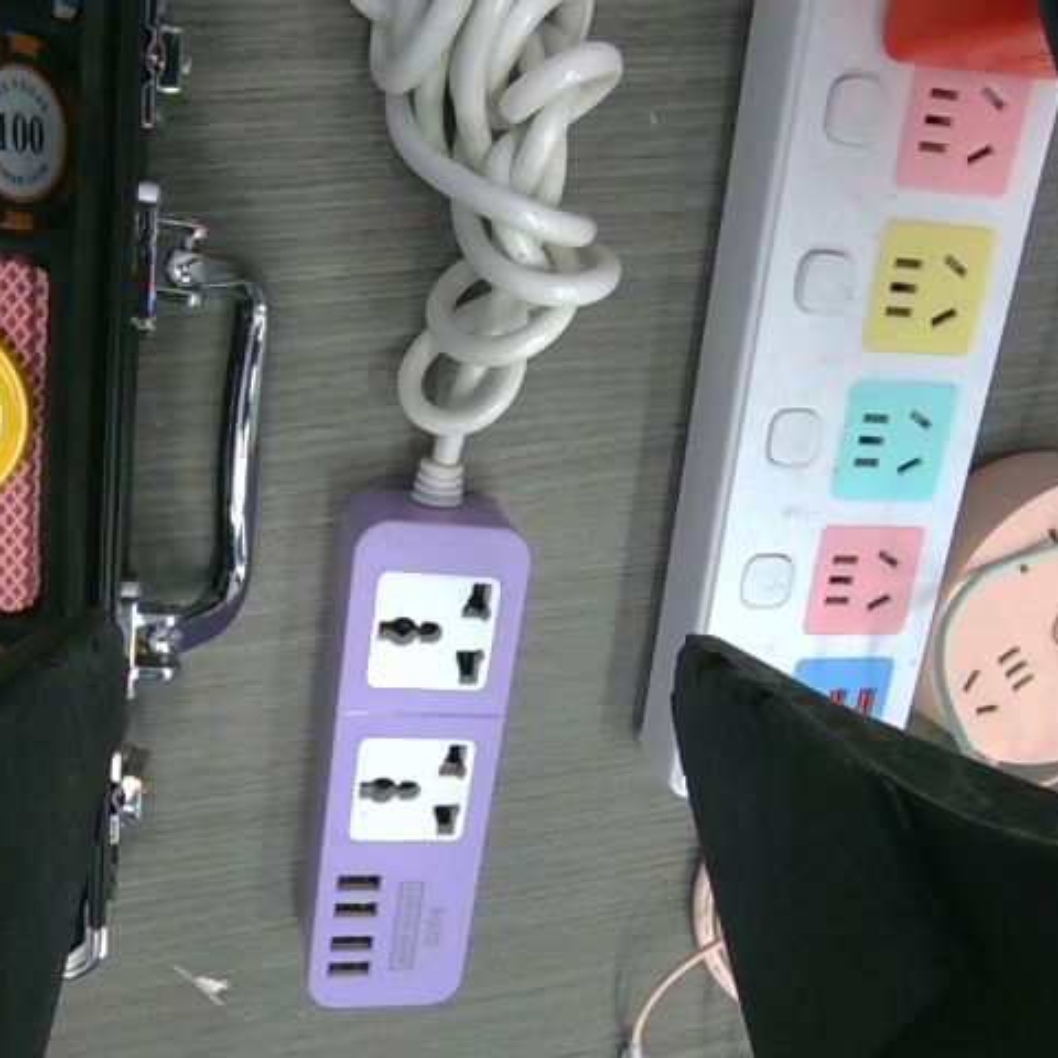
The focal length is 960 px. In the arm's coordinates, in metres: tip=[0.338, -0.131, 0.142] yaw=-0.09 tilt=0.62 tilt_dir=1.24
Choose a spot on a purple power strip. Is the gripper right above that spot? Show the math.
Purple power strip: at (426, 750)
Going straight down, the gripper lands at: (327, 474)
Offset right in the image ~ 0.024 m
Offset up in the image ~ -0.075 m
Image right, in the arm's axes = (cos(yaw), sin(yaw)) = (cos(-0.09), sin(-0.09)) = (0.996, -0.090)
Image up, in the arm's axes = (-sin(yaw), cos(yaw)) = (0.090, 0.996)
Move = offset right * image right + offset up * image up = 0.024 * (0.996, -0.090) + (-0.075) * (0.090, 0.996) = (0.017, -0.077) m
Goal = tip + move = (0.338, -0.131) + (0.017, -0.077) = (0.355, -0.208) m
Length of the move = sqrt(0.017**2 + (-0.077)**2) = 0.079 m
Lined up (within 0.02 m)? 0.079 >= 0.02, so no
